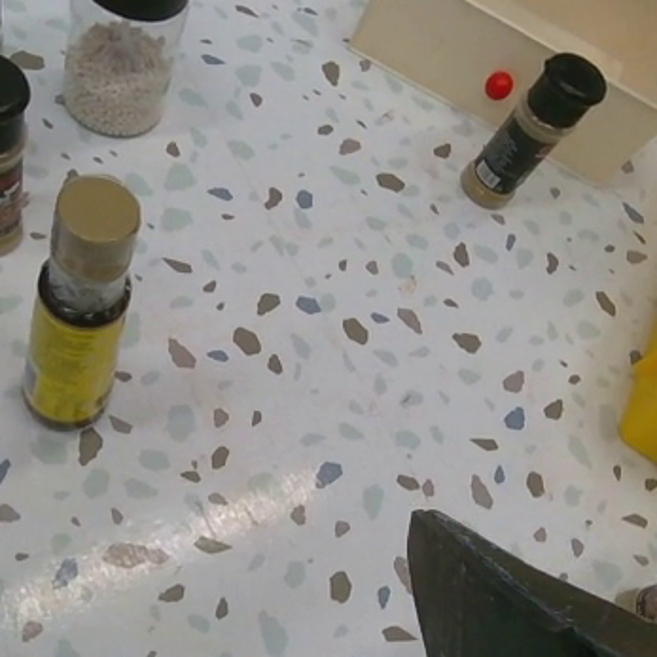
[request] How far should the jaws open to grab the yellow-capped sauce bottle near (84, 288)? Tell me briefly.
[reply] Roughly 3.4 centimetres.
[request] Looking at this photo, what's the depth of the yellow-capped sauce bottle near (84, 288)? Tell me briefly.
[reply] I'd estimate 26.8 centimetres.
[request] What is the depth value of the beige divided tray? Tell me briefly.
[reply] I'd estimate 50.2 centimetres.
